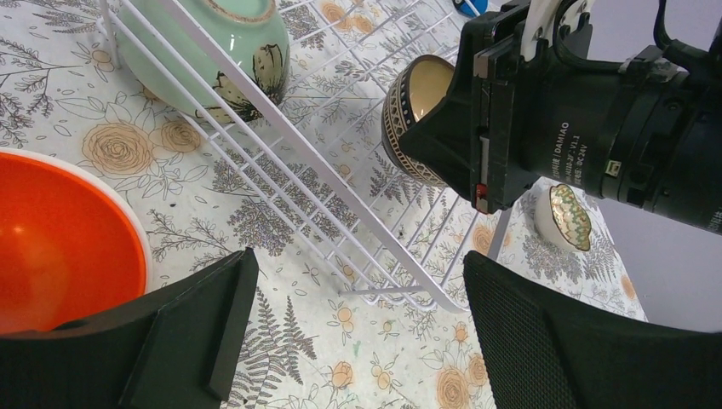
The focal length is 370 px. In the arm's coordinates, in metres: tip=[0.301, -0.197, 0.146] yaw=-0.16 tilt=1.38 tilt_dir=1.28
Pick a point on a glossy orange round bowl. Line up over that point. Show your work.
Glossy orange round bowl: pixel (60, 247)
Where the gripper would land: (247, 309)
Offset right in the picture ≈ -0.107 m
Offset up in the picture ≈ 0.013 m
Picture right, in the arm's axes = (cos(yaw), sin(yaw)) = (cos(-0.16), sin(-0.16)) = (0.987, -0.159)
Picture up, in the arm's axes = (-sin(yaw), cos(yaw)) = (0.159, 0.987)
Move = offset right × picture right + offset up × picture up = -0.107 × (0.987, -0.159) + 0.013 × (0.159, 0.987) = (-0.104, 0.030) m
New position = tip + move = (0.301, -0.197) + (-0.104, 0.030) = (0.197, -0.167) m
Length of the move = √((-0.104)² + 0.030²) = 0.108 m
Lined up before moving (within 0.02 m)? 0.108 ≥ 0.02, so no
